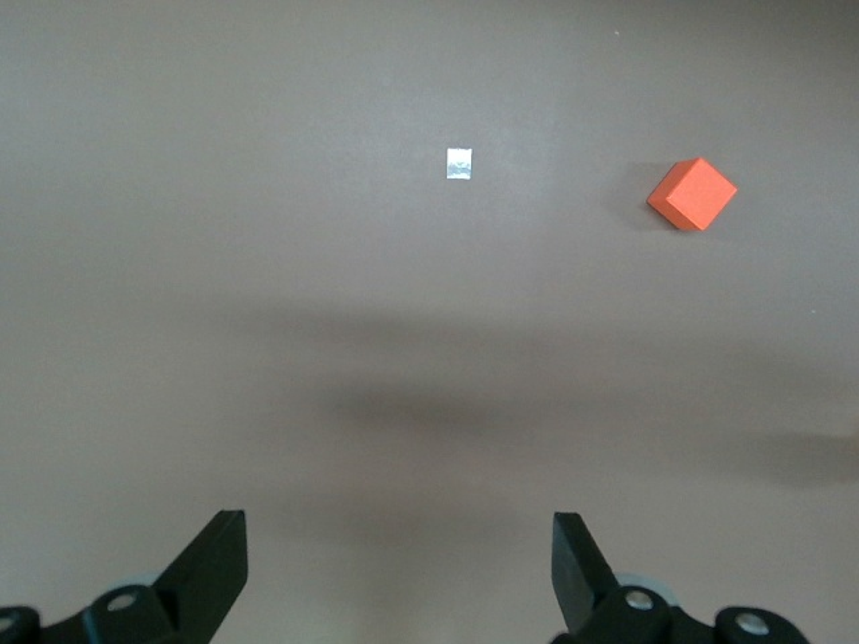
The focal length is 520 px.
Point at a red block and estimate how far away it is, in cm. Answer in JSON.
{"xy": [693, 193], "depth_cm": 48.3}
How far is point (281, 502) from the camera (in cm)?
60.3
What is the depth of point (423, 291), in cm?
55.0
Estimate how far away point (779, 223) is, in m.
0.535
